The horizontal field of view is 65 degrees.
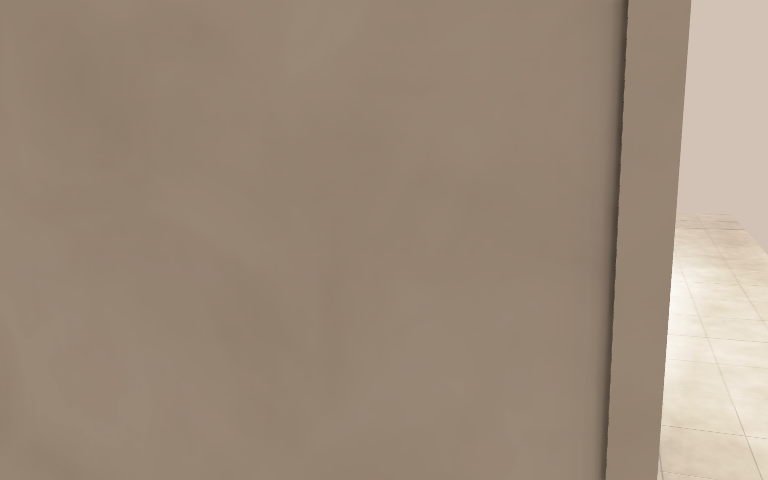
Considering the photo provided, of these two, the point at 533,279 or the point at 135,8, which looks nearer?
the point at 533,279

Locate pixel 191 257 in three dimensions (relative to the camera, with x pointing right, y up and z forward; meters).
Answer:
(-0.350, -0.032, 1.098)

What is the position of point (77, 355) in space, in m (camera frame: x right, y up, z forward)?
(-0.640, -0.241, 1.262)

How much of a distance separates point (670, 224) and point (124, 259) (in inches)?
37.18

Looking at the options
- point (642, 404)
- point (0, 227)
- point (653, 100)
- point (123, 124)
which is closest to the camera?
point (653, 100)

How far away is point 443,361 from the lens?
0.978m

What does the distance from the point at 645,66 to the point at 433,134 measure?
29.4cm

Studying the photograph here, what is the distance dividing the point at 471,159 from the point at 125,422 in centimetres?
91.7

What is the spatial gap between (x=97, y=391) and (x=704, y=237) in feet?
15.619

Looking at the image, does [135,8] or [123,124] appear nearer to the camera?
[135,8]

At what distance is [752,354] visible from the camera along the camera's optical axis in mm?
2807

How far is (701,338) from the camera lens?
3002 millimetres

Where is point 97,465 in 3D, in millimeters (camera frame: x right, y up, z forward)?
(-629, -495, 1327)

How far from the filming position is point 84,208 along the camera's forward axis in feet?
3.789

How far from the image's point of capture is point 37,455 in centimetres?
138.9

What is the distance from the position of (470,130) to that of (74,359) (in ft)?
3.154

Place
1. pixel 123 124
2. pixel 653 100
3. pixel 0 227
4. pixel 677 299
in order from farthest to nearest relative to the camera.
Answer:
pixel 677 299 > pixel 0 227 > pixel 123 124 > pixel 653 100

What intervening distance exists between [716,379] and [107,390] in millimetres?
2428

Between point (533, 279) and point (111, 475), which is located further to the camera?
point (111, 475)

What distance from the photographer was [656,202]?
0.793m

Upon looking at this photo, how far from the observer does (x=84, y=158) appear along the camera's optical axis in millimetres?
1124

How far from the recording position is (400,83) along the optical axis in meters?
0.888

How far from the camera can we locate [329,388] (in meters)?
1.067
